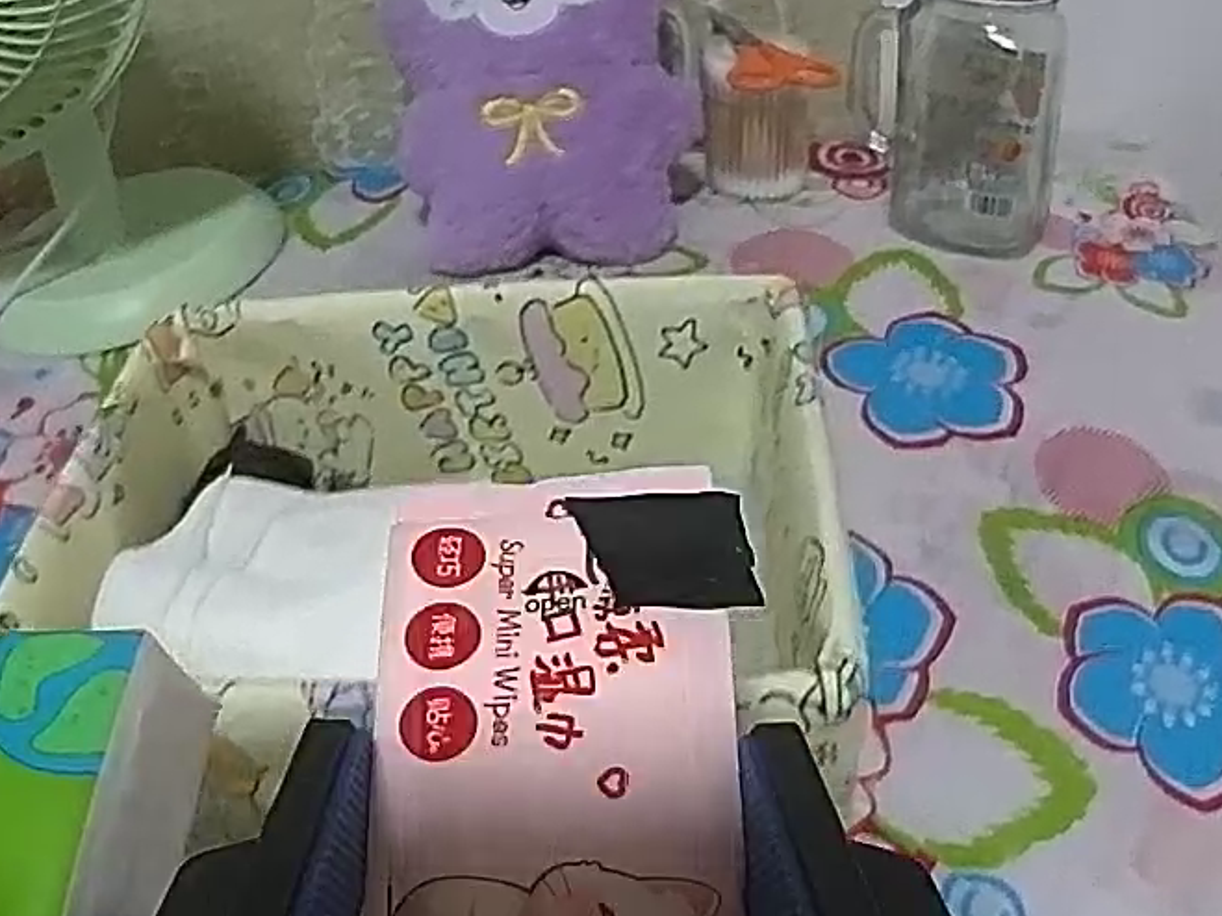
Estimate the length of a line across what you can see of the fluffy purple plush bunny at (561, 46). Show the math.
Physical size ≈ 12.2 cm
Edge pixels: (400, 68), (657, 34)
Apparent size = √((657 − 400)² + (68 − 34)²) = 259 px
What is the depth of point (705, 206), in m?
0.56
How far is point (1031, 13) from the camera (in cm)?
43.2
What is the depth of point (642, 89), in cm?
50.2
